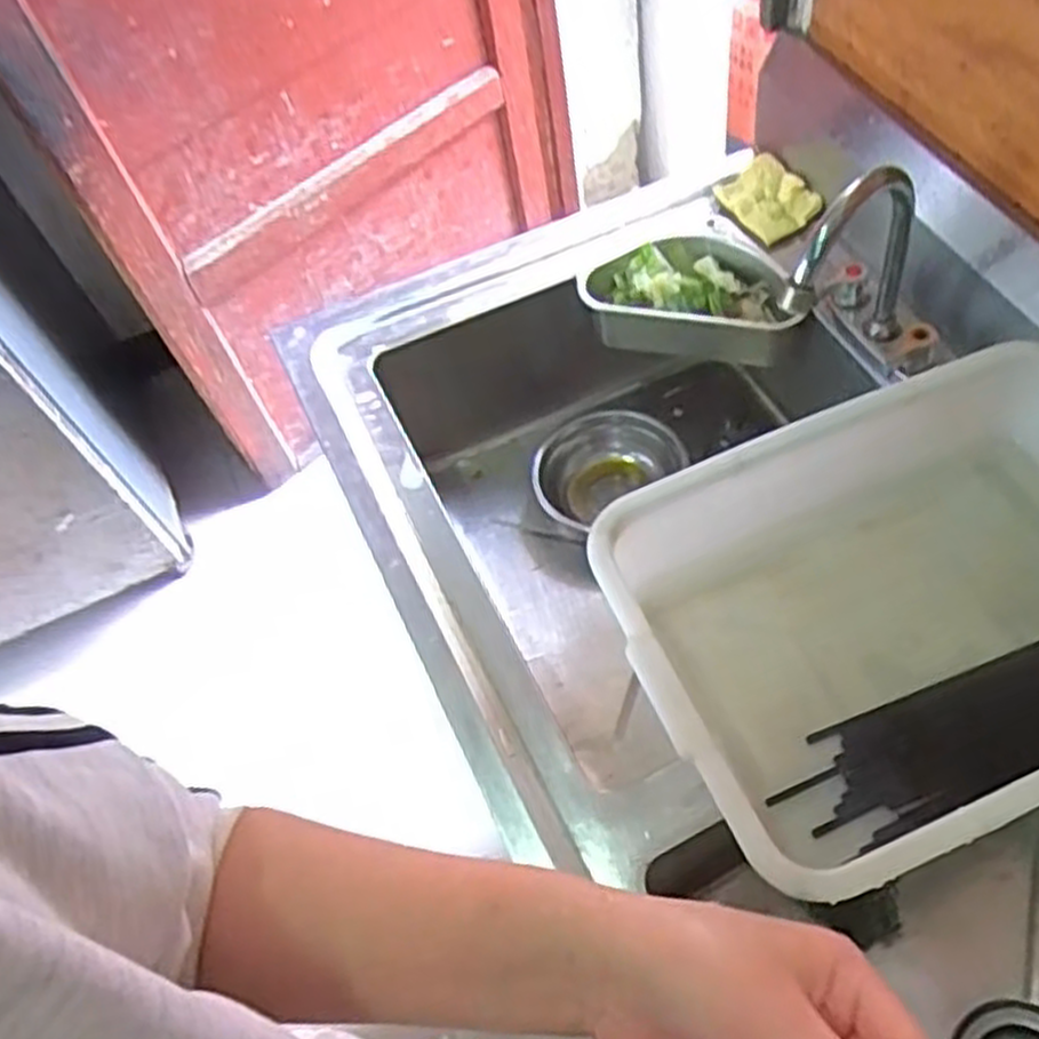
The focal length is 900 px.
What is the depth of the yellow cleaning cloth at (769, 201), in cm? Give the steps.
Edge pixels: (741, 171), (799, 232)
Physical size ≈ 8.8 cm
Size in pixels = sqrt((799 - 741)^2 + (232 - 171)^2) = 84 px
Distance from the camera = focal length * physical size / size in pixels = 900 * 8.8 / 84 = 94.3 cm
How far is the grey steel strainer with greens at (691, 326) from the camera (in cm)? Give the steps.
Edge pixels: (576, 287), (805, 315)
Physical size ≈ 23.9 cm
Size in pixels = sqrt((805 - 576)^2 + (315 - 287)^2) = 231 px
Distance from the camera = focal length * physical size / size in pixels = 900 * 23.9 / 231 = 93.1 cm
